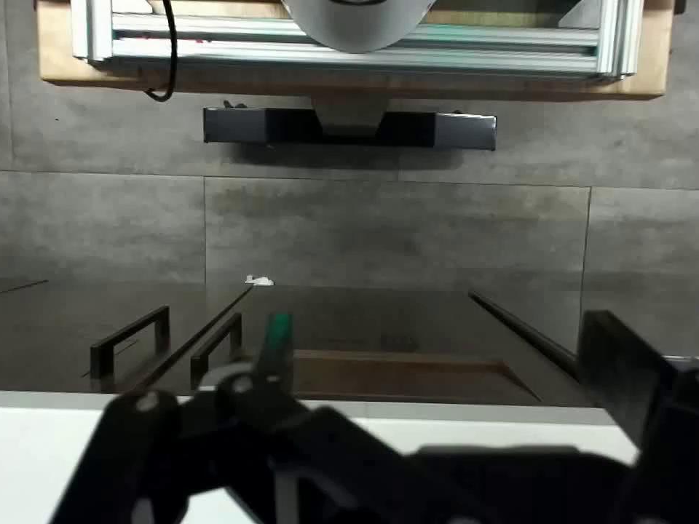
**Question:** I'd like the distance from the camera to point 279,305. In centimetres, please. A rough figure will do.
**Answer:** 99

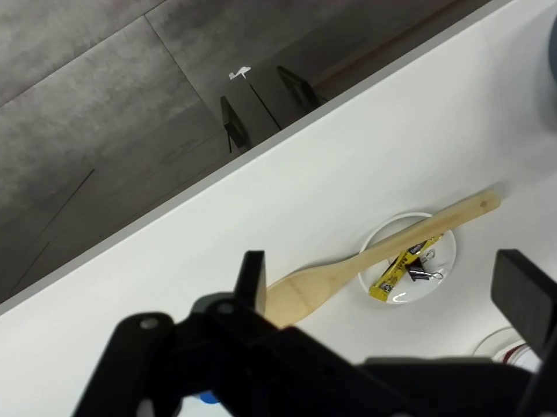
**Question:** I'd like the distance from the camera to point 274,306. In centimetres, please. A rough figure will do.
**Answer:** 46

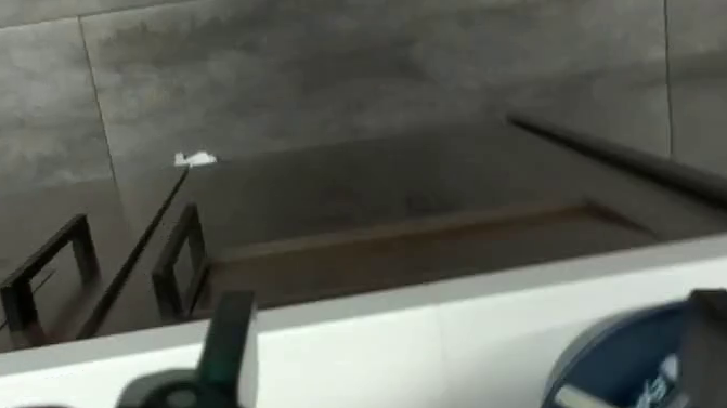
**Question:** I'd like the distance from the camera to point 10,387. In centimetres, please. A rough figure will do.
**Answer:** 44

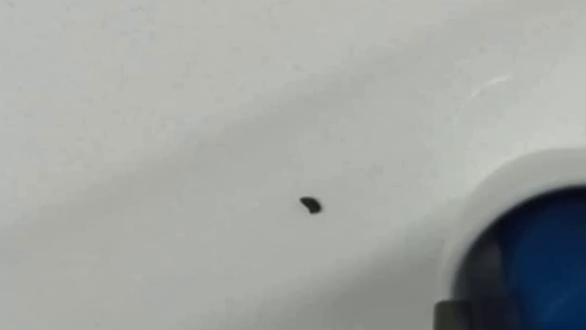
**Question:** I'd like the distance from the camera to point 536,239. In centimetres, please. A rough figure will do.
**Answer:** 16

